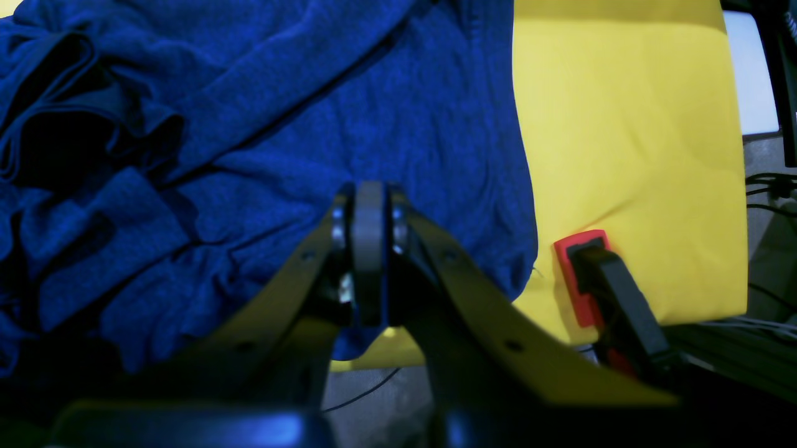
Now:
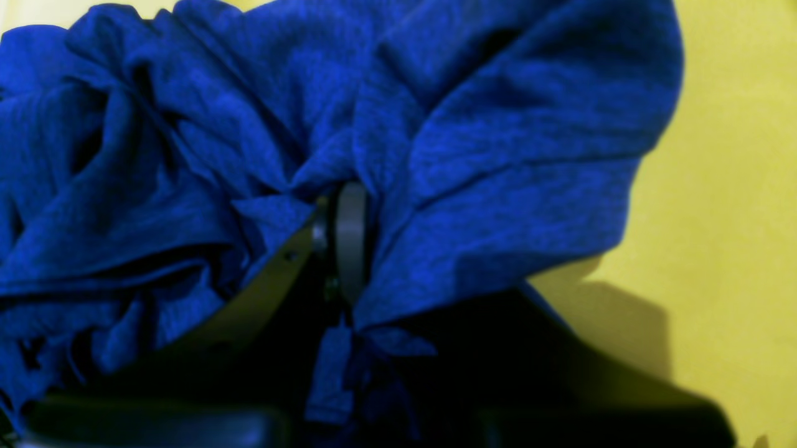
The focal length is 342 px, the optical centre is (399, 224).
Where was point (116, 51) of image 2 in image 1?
[64, 25]
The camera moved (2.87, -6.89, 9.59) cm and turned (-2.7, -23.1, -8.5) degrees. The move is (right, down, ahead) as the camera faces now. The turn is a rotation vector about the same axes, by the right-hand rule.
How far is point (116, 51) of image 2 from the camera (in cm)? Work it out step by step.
In image 1: (64, 25)
Lens distortion: too large to triangulate
Estimated depth ≈ 12.6 cm
